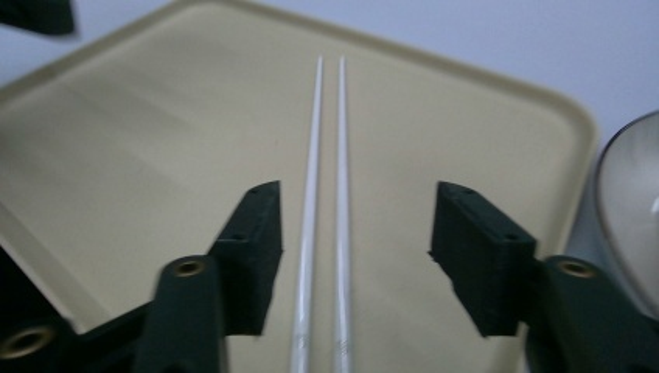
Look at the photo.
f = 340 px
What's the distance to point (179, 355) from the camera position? 4.8 cm
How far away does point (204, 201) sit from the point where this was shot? 19.2 cm
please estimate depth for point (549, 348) 6.2 cm
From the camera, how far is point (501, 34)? 28.2 cm
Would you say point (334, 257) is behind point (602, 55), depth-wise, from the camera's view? no
